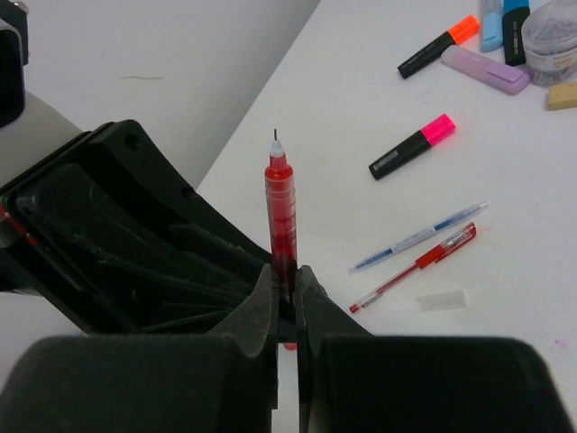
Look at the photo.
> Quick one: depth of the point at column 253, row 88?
30.9 inches.
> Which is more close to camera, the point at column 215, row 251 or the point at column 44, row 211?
The point at column 44, row 211.
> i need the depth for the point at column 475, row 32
17.4 inches.
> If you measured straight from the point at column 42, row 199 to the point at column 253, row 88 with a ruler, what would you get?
28.4 inches.
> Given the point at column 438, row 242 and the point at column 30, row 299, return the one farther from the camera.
The point at column 30, row 299.
